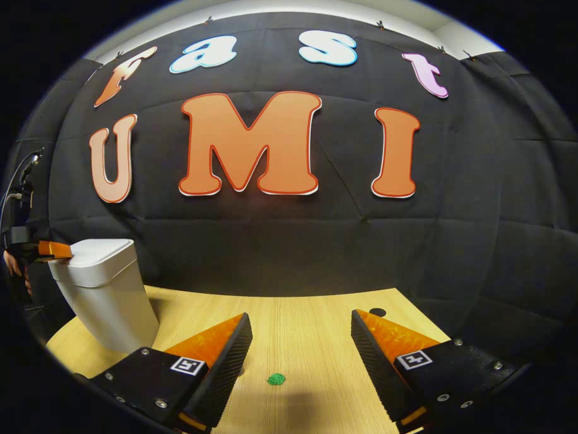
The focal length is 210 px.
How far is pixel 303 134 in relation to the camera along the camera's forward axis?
17.77 inches

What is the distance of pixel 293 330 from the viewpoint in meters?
0.44

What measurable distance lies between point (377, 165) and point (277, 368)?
1.973ft

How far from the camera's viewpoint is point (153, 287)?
0.58 metres

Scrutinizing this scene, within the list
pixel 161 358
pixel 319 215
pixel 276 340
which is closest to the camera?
pixel 161 358

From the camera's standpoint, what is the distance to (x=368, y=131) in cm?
46.7

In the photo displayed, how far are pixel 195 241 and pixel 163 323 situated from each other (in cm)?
29.0

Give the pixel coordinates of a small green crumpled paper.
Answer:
(276,379)

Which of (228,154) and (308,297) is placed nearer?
(228,154)

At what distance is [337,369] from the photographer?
29.7 centimetres

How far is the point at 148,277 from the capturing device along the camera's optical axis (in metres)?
0.55

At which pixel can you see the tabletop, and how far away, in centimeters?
(306,333), 43.0 centimeters

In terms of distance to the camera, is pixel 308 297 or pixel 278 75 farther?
pixel 308 297

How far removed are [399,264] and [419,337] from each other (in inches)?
23.32

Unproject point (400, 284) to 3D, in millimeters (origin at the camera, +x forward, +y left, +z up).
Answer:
(614, -400, -272)

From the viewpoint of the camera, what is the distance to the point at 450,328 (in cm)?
61.4

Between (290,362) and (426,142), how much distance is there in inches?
30.02

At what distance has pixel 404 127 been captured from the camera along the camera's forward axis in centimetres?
46.8

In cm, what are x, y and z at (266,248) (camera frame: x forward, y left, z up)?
(54.2, 6.1, -9.7)
